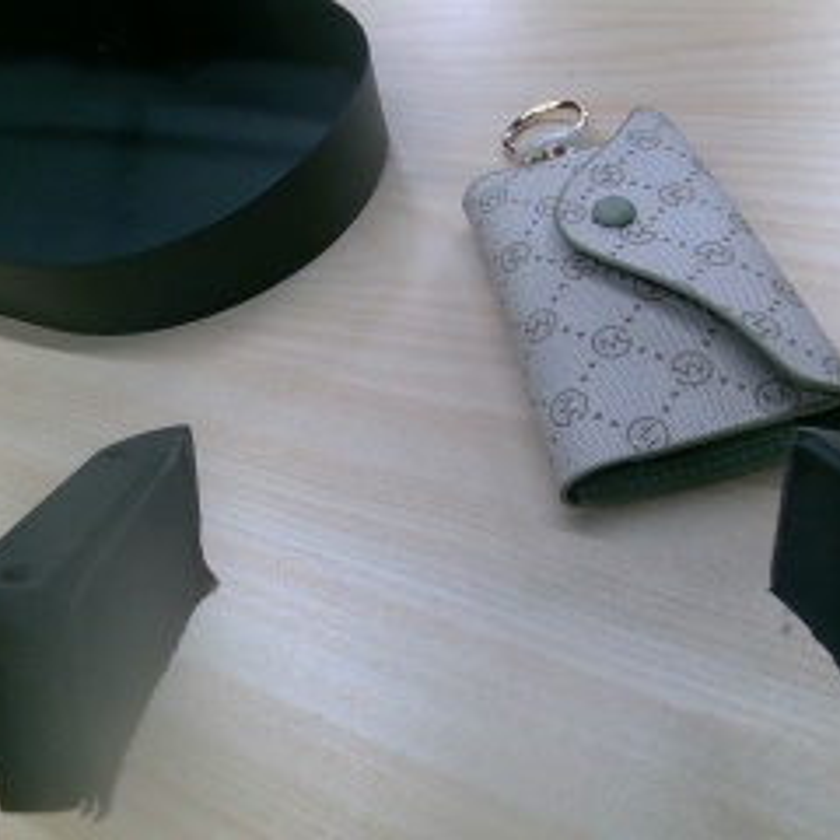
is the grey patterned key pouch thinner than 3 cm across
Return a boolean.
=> False
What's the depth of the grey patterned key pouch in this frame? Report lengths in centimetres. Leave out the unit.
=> 16.3
